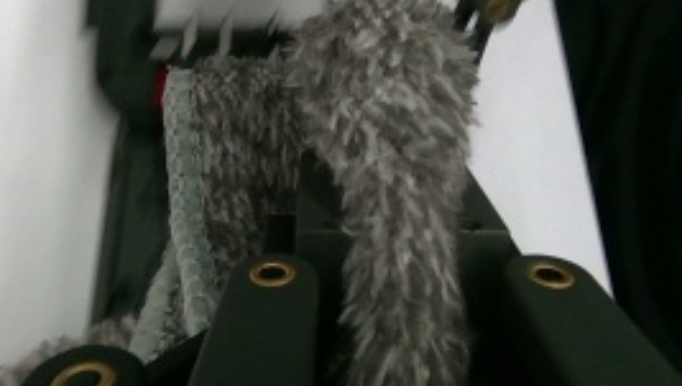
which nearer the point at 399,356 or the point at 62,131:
point at 399,356
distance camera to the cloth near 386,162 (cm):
7
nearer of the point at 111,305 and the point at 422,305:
point at 422,305
